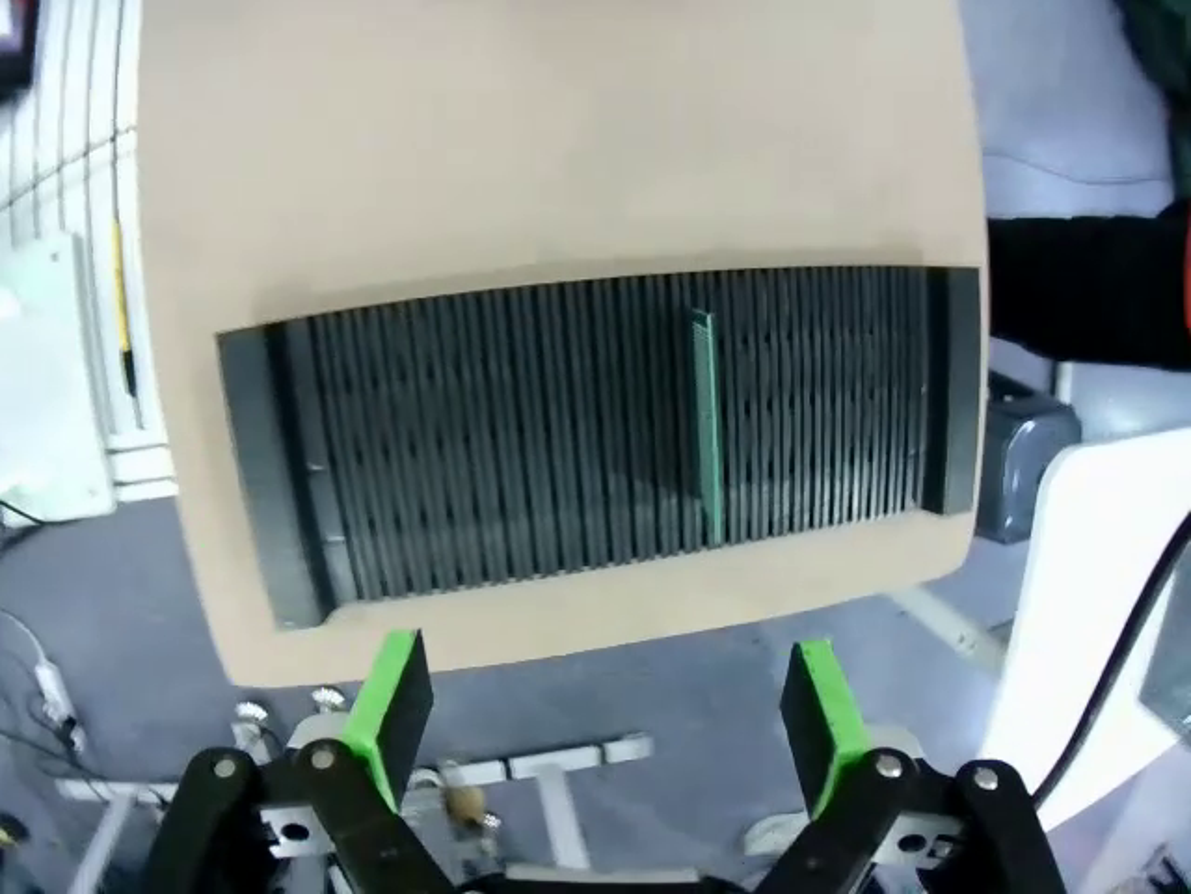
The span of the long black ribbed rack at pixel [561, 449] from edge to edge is 175 millimeters.
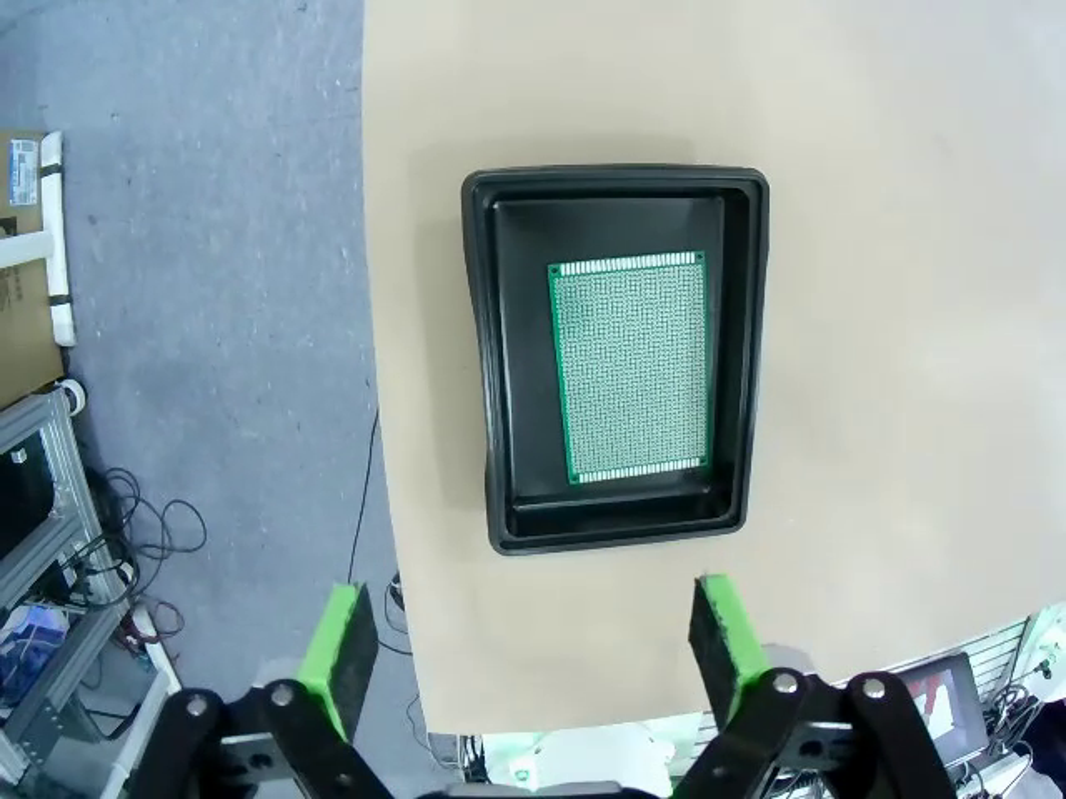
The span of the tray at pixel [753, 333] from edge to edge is 133 millimeters.
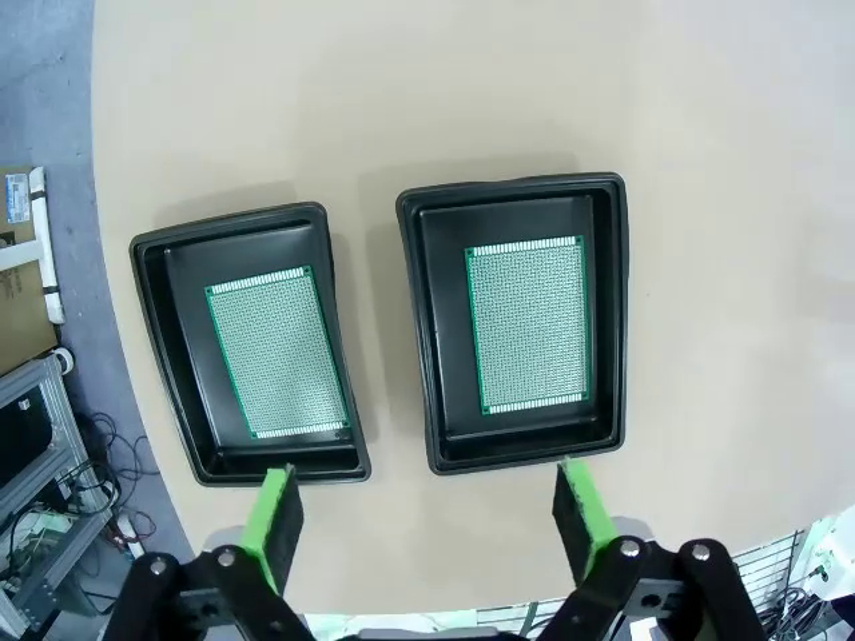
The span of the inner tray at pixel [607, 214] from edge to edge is 135 millimeters.
